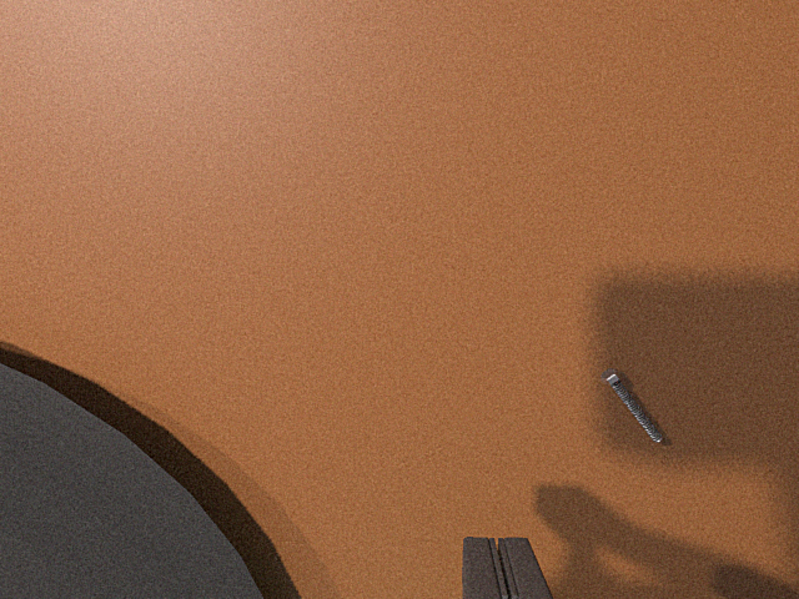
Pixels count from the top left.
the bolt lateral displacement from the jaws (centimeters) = 4.7 to the right
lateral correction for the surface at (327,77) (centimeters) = 3.7 to the left
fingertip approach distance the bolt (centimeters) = 6.0
